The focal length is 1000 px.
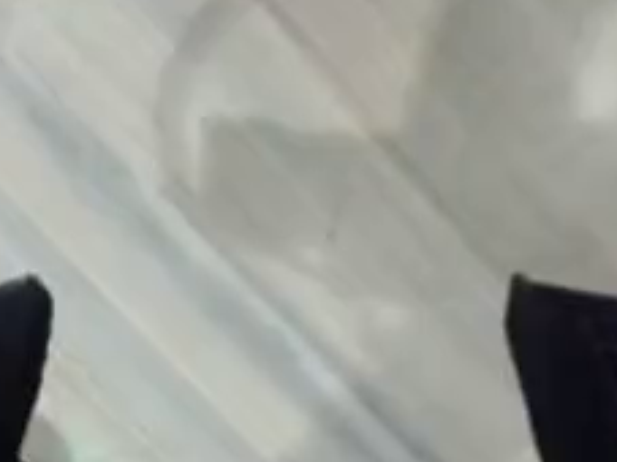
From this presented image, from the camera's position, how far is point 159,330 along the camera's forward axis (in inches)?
18.49

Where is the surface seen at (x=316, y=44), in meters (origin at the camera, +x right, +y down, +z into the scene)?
(0.003, -0.079, 0.422)

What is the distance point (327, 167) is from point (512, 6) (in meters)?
0.102

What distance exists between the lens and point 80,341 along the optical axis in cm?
47.3

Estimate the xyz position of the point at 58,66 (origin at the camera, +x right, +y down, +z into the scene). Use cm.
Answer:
(-10.9, -7.1, 42.9)

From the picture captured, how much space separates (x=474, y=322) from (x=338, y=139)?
107mm

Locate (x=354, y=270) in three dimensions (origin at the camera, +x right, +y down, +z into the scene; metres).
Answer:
(0.021, 0.018, 0.456)

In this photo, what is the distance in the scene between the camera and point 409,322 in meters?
0.463

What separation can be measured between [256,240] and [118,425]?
0.121m

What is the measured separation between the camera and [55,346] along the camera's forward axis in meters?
0.474

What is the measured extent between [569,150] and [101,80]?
0.670ft

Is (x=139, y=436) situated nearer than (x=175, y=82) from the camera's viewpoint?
No

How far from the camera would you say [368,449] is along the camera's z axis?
48.7cm

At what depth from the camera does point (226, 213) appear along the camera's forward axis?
44.9 cm

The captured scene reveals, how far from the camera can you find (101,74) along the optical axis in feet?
1.410

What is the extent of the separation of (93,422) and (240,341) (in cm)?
8.7

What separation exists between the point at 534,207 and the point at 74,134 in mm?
206

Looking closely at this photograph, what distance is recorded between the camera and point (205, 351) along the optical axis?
473 mm

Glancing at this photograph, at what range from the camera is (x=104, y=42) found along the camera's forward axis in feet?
1.394
